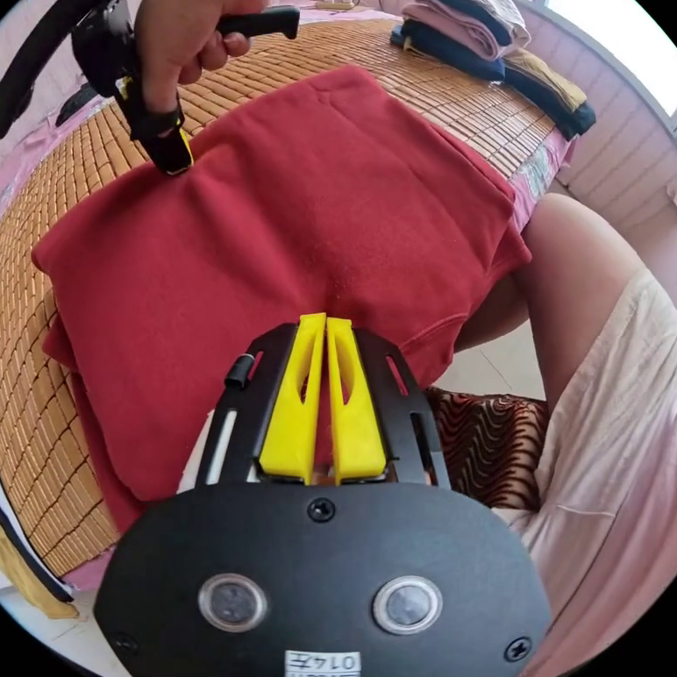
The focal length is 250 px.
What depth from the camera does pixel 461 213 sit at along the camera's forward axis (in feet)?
0.639

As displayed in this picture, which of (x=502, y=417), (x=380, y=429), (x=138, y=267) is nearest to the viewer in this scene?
(x=380, y=429)

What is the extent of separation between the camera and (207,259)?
16.4 centimetres

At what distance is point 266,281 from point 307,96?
20.9 cm

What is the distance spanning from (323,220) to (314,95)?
0.523ft

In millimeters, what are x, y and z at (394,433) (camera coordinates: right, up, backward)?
(17, -29, -72)

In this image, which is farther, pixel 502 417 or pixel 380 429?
pixel 502 417

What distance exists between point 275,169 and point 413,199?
12.4 cm

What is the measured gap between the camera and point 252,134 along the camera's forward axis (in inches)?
6.73

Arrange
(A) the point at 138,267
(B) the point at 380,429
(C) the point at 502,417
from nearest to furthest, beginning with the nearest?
(B) the point at 380,429 → (A) the point at 138,267 → (C) the point at 502,417

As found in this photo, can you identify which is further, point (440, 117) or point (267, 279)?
point (440, 117)

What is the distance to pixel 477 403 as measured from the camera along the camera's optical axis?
0.940 ft

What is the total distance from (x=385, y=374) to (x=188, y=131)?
1.363 ft

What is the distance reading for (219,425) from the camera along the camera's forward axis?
70 mm

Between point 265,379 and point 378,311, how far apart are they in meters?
0.113

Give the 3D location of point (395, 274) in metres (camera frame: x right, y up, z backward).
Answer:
(0.044, 0.049, -0.182)

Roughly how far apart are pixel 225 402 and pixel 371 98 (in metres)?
0.308

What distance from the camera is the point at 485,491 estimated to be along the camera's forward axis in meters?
0.213

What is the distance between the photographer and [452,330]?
19.4 cm

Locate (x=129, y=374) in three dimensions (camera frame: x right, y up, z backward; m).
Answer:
(-0.147, -0.029, -0.135)

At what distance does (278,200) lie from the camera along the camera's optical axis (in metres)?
0.177

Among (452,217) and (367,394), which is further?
(452,217)

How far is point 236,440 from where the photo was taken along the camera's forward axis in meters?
0.066
